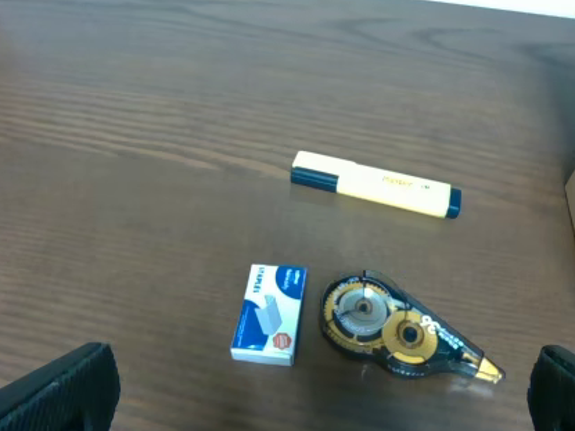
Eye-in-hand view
The actual distance between the point at x=552, y=189 and the point at x=72, y=300 is close to 32.6cm.
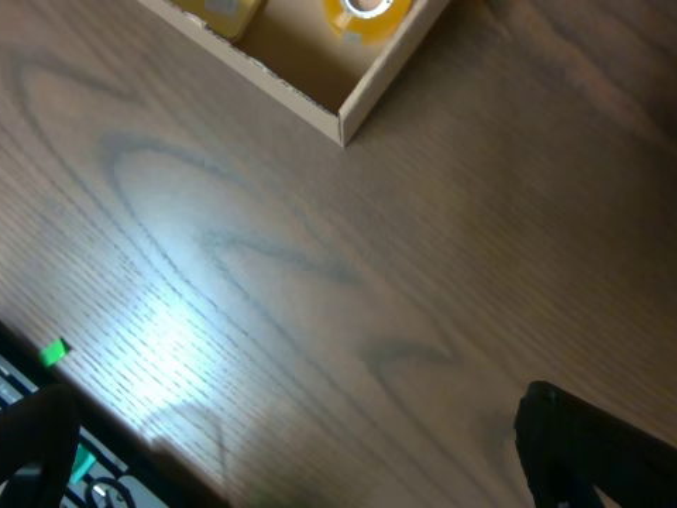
The actual distance between the point at x=618, y=267 and the point at x=17, y=392 is close to 42.2cm.
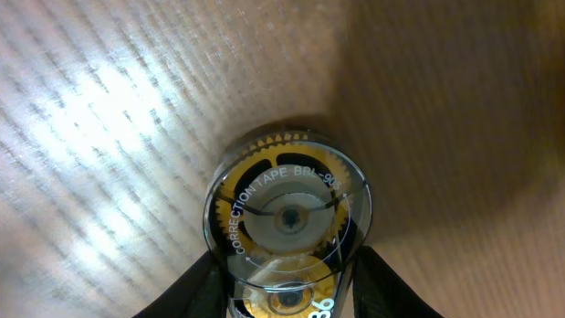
The actual distance between the point at x=549, y=27 and the point at x=171, y=32 is close to 10.8cm.
